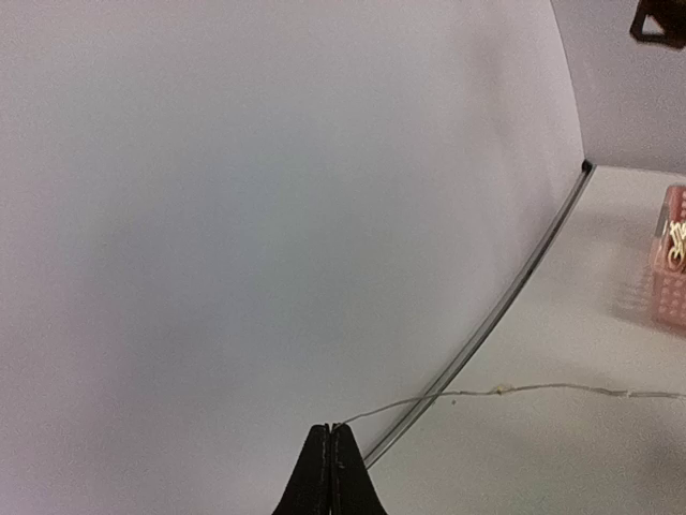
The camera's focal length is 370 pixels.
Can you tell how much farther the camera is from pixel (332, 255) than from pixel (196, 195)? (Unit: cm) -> 7.5 cm
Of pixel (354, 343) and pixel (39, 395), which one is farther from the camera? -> Pixel (354, 343)
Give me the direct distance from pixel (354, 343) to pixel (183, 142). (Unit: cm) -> 23.7 cm
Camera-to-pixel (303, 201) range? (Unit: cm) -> 29.1 cm
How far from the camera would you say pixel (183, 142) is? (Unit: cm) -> 22.8 cm
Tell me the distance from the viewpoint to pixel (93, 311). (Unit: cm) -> 20.9 cm
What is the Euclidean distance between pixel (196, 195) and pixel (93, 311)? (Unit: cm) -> 10.9 cm
